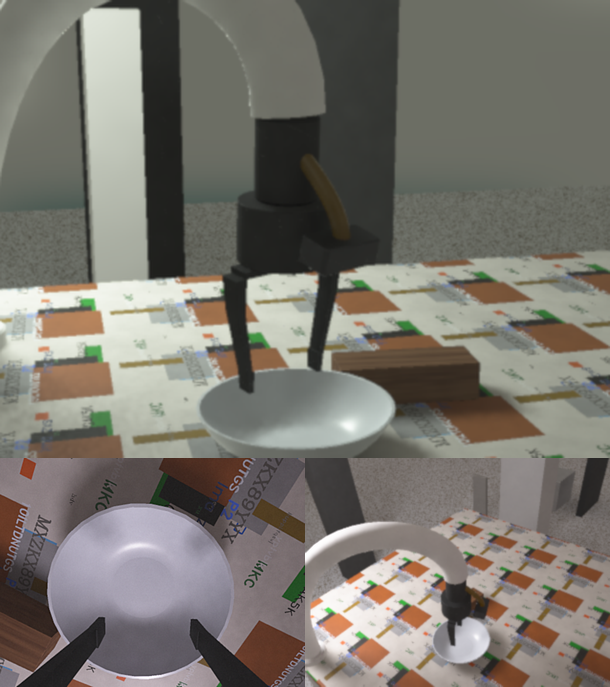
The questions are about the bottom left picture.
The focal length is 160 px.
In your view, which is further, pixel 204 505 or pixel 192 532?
pixel 204 505

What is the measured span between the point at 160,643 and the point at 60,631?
0.361 feet

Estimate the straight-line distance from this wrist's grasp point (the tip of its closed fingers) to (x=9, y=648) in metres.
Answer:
0.156

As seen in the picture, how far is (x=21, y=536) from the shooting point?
0.605ft

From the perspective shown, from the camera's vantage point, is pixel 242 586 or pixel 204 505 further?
pixel 242 586

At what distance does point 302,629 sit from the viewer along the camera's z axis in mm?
210

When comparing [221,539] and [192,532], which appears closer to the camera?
[192,532]

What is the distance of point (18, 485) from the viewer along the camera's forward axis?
172 millimetres

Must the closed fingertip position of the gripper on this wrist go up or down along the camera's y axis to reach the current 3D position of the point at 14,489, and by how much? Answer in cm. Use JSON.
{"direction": "up", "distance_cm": 13.3}

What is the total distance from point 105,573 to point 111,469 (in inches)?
4.35

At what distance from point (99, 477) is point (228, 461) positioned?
0.134 m

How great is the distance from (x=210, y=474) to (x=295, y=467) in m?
0.087

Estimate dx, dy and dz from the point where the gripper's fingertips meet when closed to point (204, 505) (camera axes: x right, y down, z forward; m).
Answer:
(0.060, -0.118, 0.041)

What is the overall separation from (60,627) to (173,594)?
0.125 meters

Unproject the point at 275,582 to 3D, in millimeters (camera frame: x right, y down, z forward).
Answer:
(149, 13, 196)

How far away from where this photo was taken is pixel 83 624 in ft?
0.593

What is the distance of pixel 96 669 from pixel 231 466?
0.976ft

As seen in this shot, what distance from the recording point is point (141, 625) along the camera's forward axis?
204 mm

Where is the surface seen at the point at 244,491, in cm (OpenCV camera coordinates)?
(9.8, -8.7, 17.3)

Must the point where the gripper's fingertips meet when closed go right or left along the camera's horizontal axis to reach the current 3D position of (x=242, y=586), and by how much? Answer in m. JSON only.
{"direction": "right", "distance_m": 0.114}

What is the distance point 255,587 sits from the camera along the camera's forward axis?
0.647 ft

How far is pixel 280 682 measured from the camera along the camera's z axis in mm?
229

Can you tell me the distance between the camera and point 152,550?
182mm

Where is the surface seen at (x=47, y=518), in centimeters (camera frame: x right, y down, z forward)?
(-11.6, -6.0, 18.0)

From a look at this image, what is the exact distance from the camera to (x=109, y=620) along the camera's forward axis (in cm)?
19.7
